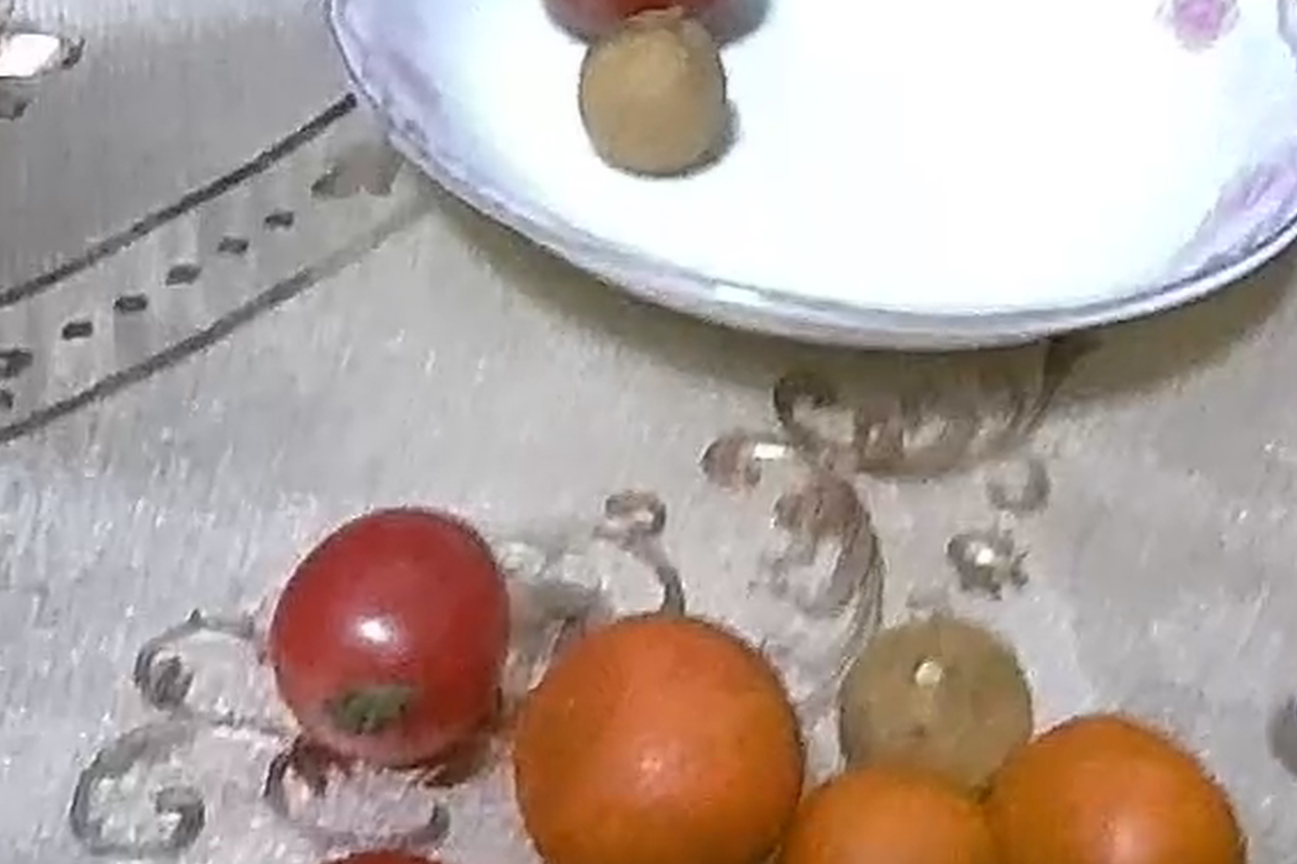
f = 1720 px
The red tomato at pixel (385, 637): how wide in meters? About 0.029 meters.
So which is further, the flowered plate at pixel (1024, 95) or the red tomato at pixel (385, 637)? The flowered plate.
